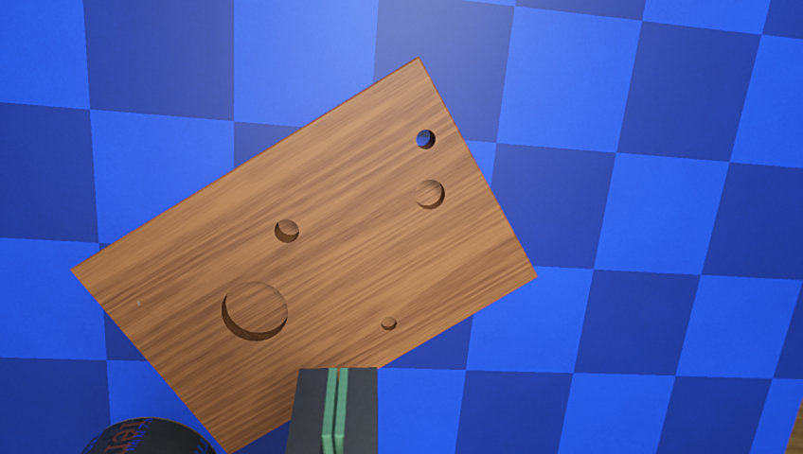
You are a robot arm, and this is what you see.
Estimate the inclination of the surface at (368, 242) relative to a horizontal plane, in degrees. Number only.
0
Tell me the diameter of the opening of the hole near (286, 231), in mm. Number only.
8
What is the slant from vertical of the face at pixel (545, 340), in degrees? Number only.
90
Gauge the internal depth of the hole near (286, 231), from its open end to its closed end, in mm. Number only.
10
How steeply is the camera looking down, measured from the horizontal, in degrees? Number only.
74
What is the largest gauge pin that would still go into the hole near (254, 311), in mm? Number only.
22
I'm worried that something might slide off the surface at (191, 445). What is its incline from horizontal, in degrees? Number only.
90
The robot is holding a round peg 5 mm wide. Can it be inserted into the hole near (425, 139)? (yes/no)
yes
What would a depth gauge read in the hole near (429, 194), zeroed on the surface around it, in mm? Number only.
7
